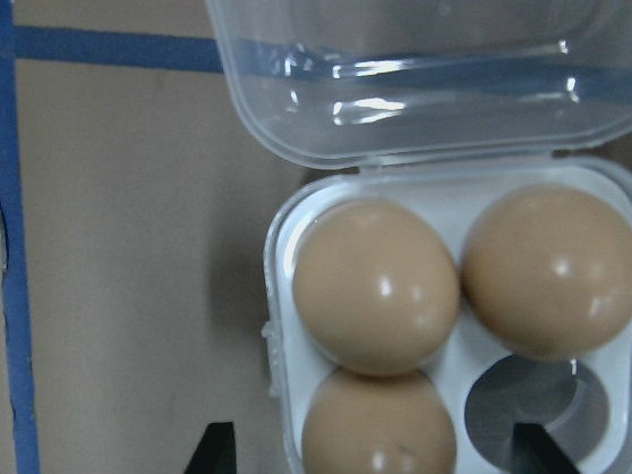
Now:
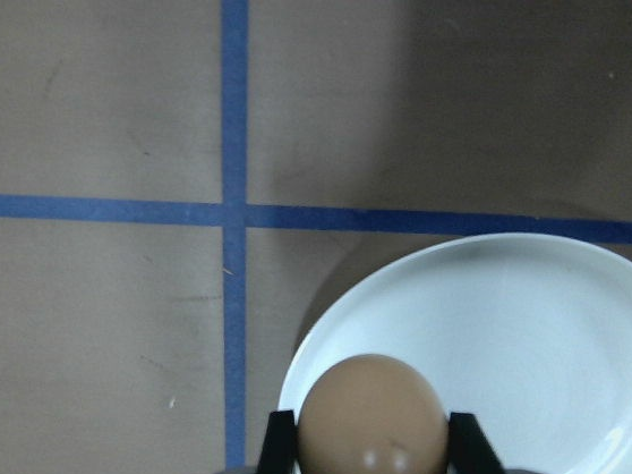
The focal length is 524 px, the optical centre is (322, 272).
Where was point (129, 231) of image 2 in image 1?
out of view
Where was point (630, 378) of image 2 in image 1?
out of view
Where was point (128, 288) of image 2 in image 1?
out of view
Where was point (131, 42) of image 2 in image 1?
out of view
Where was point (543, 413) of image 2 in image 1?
out of view
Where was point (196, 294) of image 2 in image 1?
out of view
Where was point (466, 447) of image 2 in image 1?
on the gripper
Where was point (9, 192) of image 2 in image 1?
out of view
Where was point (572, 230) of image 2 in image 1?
out of view
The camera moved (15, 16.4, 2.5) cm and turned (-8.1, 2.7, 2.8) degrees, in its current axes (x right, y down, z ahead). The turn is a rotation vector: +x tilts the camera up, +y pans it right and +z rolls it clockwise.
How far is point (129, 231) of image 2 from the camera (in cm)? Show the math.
Same point in image 1: out of view, so can't triangulate
Estimated depth ≈ 21.8 cm
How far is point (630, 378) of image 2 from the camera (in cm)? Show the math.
Same point in image 1: out of view, so can't triangulate
Estimated depth ≈ 23.1 cm
